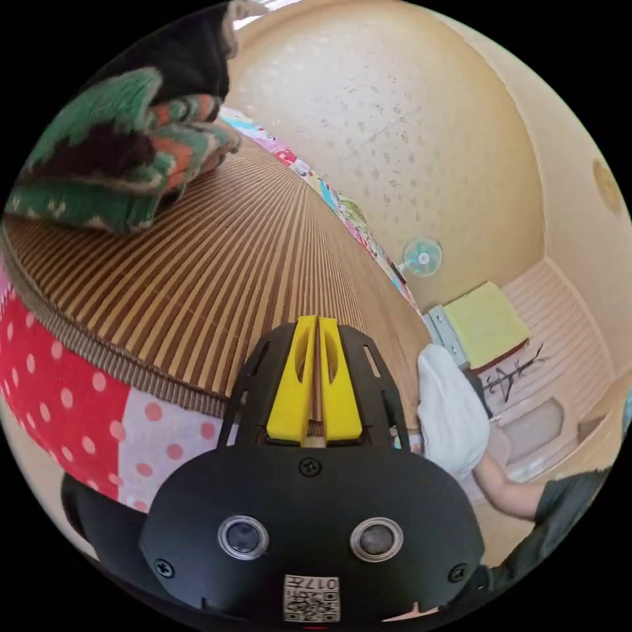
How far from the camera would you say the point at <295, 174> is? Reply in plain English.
About 75.6 cm.
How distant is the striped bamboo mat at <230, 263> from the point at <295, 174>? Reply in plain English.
They're about 88.2 cm apart.
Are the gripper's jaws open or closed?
They are closed or very nearly closed.
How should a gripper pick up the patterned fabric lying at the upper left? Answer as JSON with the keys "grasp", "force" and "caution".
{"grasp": "pinch a raised fold of the fabric", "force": "gentle but firm enough not to slip", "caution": "lift slowly and avoid catching the mat underneath"}
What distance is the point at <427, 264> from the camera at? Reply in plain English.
It's 181.3 cm away.
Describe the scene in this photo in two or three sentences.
A black gripper is over a bed covered with a brown striped mat, with red and white polka-dot fabric along the near edge. A piece of green, orange and dark patterned fabric lies on the mat, and a person's arm is visible on the right by a white cloth. In the background there are pale patterned walls, a small fan and something with a yellow top.
